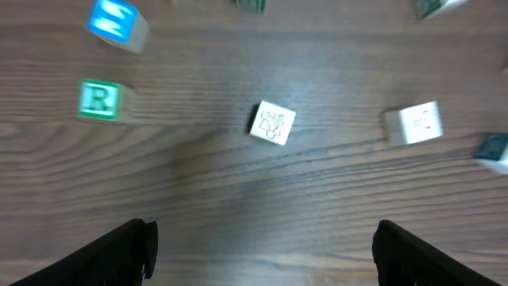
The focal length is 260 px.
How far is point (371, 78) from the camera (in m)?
0.25
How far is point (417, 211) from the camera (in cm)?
25.3
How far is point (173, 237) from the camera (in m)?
0.24
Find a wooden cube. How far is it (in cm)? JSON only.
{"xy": [413, 122], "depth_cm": 21.9}
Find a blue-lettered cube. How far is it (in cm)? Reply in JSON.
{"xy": [117, 22], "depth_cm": 20.1}
